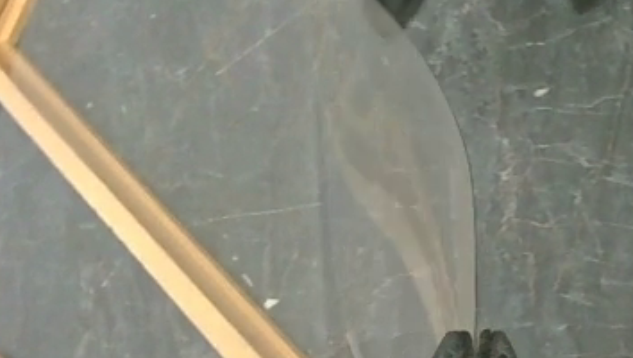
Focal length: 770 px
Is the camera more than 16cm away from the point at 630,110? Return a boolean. True
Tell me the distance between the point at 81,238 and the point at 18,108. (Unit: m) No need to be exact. 0.08
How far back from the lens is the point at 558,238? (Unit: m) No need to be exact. 0.29
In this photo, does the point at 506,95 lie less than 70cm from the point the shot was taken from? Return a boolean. True
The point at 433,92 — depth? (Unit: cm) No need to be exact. 33
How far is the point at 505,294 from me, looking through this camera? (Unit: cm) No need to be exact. 30
